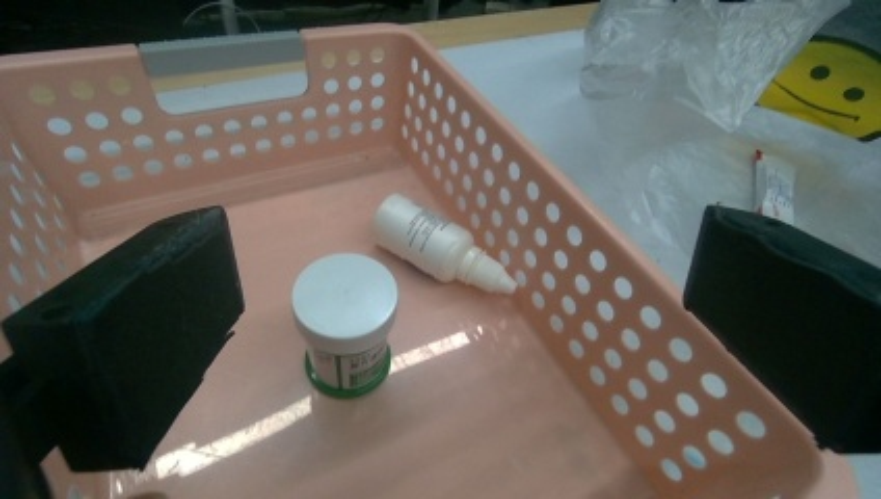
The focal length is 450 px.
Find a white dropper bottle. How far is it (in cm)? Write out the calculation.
Pixel: (437, 242)
Edges: (376, 210), (512, 291)
Apparent span = √((512 − 376)² + (291 − 210)²) = 158 px
Physical span ≈ 8.3 cm
Depth = focal length × physical span ÷ apparent span = 450 × 8.3 ÷ 158 = 23.6 cm
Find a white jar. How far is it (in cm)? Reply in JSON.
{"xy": [343, 323], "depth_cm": 16.4}
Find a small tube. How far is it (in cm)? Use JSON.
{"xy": [773, 188], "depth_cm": 33.0}
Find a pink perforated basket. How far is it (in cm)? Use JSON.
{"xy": [624, 312], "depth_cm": 17.9}
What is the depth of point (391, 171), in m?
0.304
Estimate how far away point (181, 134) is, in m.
0.245
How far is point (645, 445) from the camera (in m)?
0.188
